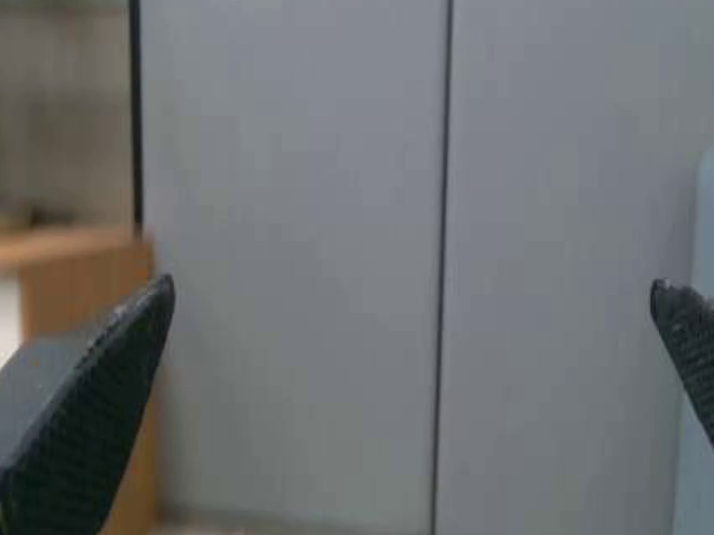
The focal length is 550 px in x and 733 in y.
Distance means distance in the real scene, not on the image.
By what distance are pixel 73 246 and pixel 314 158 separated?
1.328 feet

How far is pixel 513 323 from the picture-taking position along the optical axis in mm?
919

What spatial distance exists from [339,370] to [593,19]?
60.4 cm

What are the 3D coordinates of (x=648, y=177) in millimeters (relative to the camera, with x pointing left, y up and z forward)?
(-453, 105, 840)

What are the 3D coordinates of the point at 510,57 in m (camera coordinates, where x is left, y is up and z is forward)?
(-0.241, 0.248, 0.857)

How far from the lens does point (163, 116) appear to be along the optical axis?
995 mm

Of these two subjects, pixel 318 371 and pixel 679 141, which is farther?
pixel 318 371

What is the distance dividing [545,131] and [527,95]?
0.051 m

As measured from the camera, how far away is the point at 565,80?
845 millimetres

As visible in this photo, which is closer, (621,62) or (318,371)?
(621,62)

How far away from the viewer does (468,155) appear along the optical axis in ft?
2.929

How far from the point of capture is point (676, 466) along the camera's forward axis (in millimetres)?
896

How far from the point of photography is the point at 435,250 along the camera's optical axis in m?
0.928

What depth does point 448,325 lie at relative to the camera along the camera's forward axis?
37.10 inches

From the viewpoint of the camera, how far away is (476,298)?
3.037 feet

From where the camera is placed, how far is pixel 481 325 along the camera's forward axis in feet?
3.054

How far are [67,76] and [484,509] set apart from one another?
3.209ft

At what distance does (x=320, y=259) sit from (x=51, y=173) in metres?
0.551

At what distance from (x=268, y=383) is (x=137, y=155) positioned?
0.402 meters

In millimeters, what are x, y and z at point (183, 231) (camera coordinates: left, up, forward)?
(323, 50, 1018)
